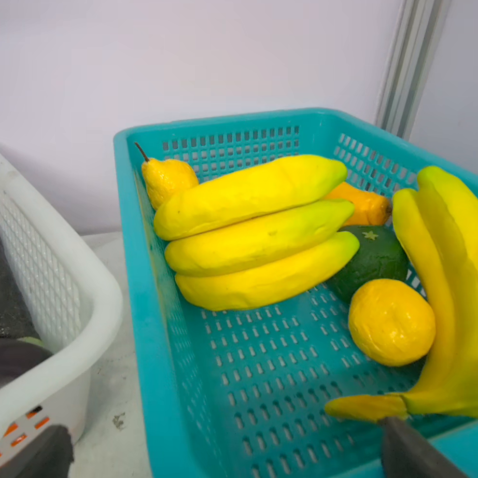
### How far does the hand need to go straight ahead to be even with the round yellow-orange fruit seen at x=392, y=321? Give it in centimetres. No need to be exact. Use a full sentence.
The forward offset of the round yellow-orange fruit seen at x=392, y=321 from the gripper's fingertips along the gripper's axis is 11 centimetres.

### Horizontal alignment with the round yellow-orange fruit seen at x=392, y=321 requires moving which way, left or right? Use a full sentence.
From the hand's current position, the round yellow-orange fruit seen at x=392, y=321 is to the right.

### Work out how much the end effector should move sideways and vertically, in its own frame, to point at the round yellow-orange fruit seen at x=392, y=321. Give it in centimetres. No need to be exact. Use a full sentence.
It's 12 centimetres right and 5 centimetres down in the gripper's frame.

